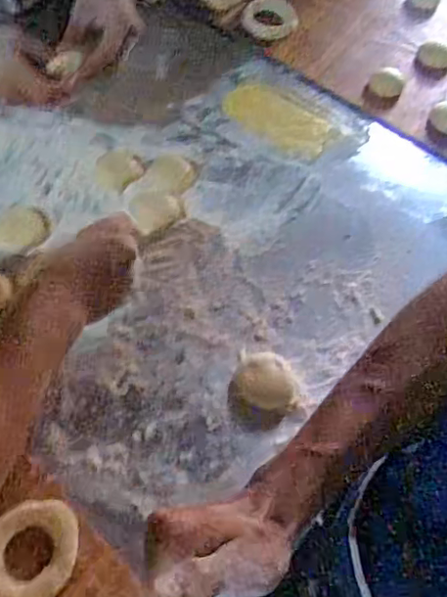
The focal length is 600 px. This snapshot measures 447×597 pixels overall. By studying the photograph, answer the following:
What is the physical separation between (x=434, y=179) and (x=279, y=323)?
0.303 meters

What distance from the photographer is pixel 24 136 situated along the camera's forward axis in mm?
718

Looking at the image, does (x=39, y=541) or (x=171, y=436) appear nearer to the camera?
(x=39, y=541)

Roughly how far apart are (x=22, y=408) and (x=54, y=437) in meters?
0.043

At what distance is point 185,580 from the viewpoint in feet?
1.069

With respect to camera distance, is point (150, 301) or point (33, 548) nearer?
point (33, 548)

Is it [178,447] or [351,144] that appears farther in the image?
[351,144]

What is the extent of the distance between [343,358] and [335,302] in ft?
0.227

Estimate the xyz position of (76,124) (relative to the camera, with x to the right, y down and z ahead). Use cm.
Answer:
(-18.7, -22.1, 73.9)

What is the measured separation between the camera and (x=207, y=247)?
68.5 centimetres

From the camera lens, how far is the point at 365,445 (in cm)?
44.1

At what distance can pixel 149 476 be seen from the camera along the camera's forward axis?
546 millimetres

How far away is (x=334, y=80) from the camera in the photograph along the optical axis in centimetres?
86.2

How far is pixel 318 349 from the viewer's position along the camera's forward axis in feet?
2.068

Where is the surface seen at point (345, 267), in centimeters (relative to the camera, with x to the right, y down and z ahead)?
(13.9, -3.6, 69.3)

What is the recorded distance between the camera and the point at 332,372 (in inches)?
24.44

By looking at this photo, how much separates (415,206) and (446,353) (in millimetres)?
351

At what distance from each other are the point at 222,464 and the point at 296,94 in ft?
1.725

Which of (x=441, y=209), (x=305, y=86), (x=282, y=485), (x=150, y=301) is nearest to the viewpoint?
(x=282, y=485)

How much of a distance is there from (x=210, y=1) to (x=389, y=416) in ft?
2.376

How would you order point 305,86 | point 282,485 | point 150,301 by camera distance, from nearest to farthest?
point 282,485
point 150,301
point 305,86

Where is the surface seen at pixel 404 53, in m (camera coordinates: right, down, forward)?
(0.279, -0.378, 0.918)

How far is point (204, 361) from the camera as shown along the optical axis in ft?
2.004
